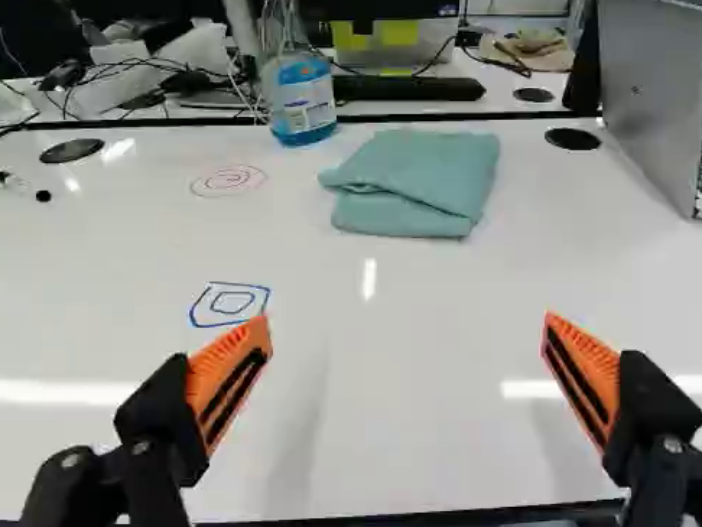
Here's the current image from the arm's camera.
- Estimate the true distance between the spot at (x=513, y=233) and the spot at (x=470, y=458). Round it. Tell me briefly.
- Close to 23 centimeters.
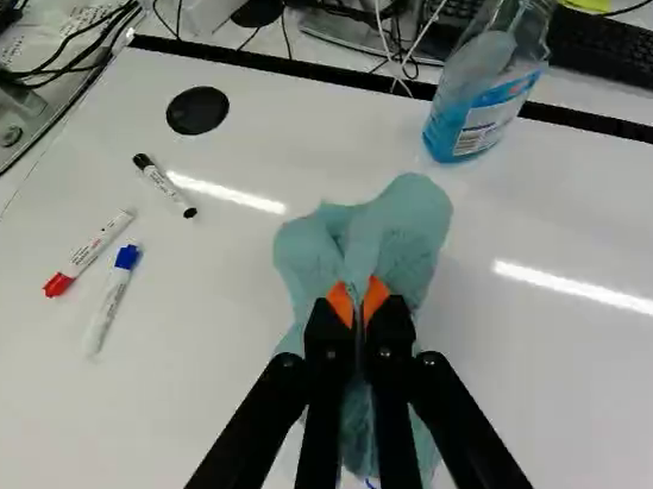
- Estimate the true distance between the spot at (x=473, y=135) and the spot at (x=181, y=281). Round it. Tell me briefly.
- Close to 36 centimeters.
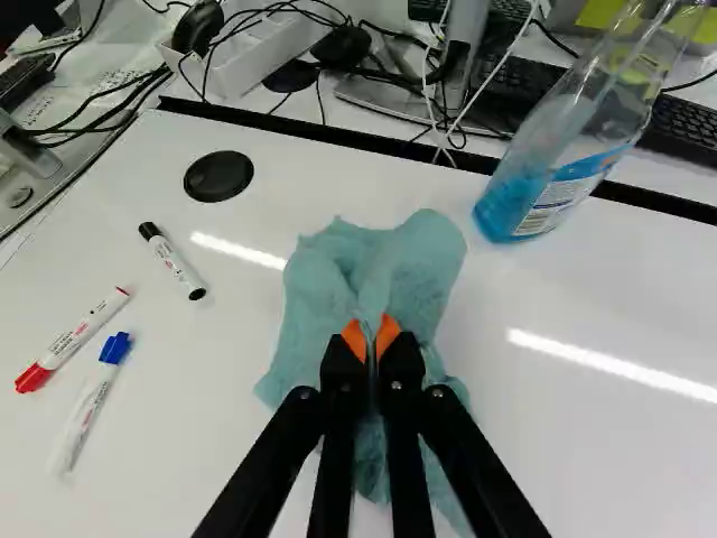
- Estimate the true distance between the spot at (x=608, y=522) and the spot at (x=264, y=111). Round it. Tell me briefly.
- Close to 56 centimeters.
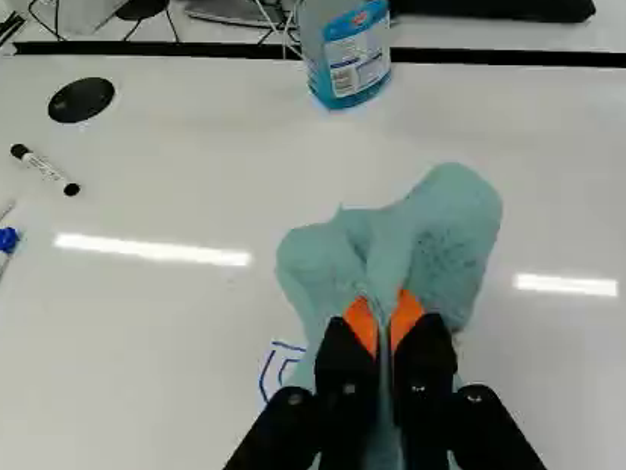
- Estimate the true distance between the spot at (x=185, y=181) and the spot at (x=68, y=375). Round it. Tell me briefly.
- Close to 22 centimeters.
